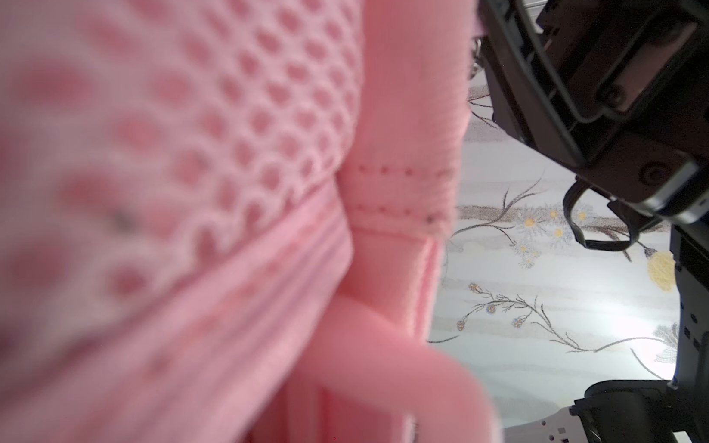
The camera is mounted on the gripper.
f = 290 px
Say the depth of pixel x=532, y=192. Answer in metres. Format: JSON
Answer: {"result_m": 0.664}
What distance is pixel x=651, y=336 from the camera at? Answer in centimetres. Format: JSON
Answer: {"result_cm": 63.7}
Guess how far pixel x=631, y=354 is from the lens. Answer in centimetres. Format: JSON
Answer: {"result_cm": 65.1}
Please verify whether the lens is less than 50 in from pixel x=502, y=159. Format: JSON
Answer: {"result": true}
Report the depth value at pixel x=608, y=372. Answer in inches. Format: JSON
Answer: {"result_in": 26.3}
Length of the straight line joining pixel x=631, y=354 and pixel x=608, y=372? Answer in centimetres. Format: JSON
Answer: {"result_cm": 5.7}
